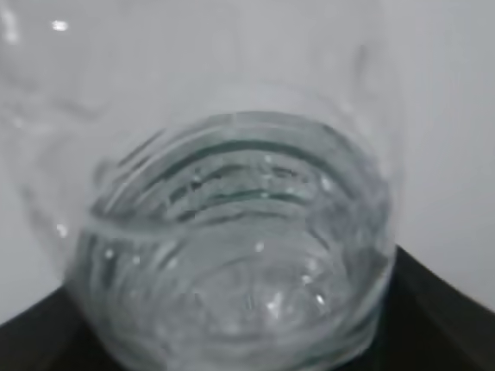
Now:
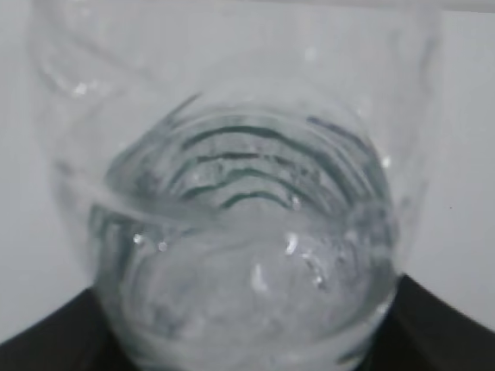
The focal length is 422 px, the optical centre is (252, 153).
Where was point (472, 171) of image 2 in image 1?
out of view
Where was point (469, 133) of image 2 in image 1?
out of view
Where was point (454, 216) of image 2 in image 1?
out of view
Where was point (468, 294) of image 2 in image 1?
out of view
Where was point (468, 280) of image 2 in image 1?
out of view
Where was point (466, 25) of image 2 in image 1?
out of view
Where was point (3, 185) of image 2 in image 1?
out of view
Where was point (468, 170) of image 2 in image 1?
out of view
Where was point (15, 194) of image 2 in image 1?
out of view
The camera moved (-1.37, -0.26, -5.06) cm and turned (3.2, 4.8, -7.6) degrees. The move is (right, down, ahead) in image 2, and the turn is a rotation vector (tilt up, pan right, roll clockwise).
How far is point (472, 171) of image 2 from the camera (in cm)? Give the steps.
In image 1: out of view, so can't triangulate
Depth by eye: about 24.5 cm
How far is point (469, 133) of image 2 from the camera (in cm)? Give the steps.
In image 1: out of view, so can't triangulate
Depth by eye: about 26.8 cm
